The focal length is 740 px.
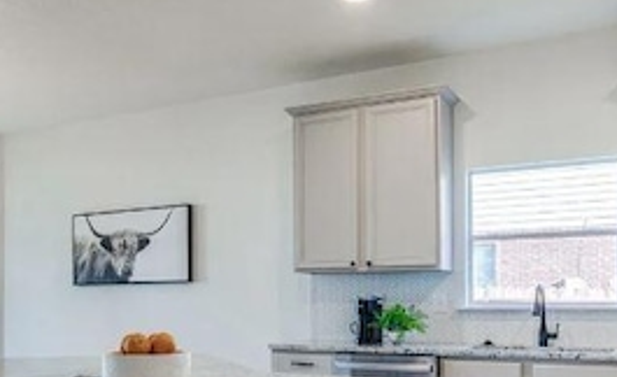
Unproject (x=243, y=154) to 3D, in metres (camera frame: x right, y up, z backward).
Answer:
(-0.49, 0.23, -5.51)

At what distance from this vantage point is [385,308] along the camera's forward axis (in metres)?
4.74

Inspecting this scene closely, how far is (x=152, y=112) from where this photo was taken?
597 cm

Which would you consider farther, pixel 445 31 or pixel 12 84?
pixel 12 84

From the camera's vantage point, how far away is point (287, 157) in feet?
17.5

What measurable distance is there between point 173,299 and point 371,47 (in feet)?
8.15

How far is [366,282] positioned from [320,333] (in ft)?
1.64

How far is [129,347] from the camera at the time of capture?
7.52 ft

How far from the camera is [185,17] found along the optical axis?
161 inches

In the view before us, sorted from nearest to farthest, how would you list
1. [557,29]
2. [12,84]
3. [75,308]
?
1. [557,29]
2. [12,84]
3. [75,308]

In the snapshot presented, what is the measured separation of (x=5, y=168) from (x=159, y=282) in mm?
2105

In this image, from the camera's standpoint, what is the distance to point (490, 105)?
4670mm

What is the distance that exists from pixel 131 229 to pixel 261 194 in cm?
126

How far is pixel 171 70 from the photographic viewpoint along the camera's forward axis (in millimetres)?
5003

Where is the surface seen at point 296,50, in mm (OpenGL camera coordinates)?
(-82, 828, -4652)

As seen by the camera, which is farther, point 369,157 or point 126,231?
point 126,231

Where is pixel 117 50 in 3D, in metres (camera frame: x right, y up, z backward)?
(-1.18, 0.83, -4.58)

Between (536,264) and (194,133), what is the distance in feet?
8.94

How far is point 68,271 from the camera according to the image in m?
6.29

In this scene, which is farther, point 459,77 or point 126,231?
point 126,231

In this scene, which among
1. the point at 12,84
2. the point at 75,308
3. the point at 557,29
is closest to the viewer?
the point at 557,29

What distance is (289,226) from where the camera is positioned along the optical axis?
5242 millimetres

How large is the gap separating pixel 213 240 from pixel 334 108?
4.96 feet
